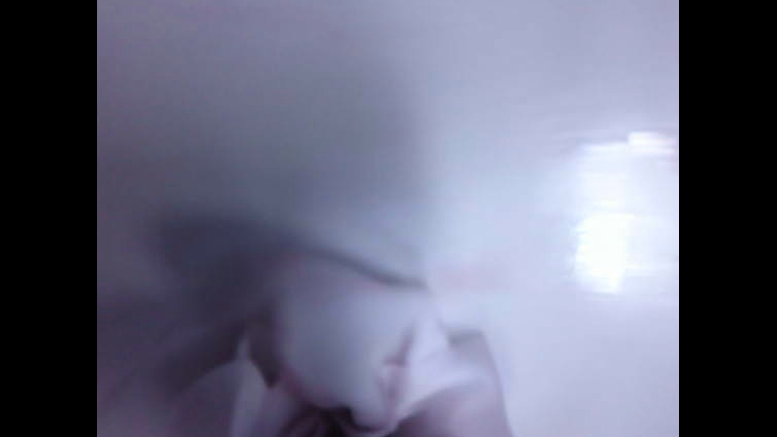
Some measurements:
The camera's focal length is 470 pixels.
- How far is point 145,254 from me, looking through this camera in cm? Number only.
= 10.3
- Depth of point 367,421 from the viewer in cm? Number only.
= 10.2
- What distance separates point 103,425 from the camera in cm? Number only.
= 10.9
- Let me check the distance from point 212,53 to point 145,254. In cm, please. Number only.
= 4.5
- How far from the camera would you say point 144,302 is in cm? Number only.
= 10.6
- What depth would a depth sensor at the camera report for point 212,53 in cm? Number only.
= 9.4
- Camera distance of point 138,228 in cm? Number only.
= 10.1
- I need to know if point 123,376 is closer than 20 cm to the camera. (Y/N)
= Y
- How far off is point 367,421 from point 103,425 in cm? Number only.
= 6.1
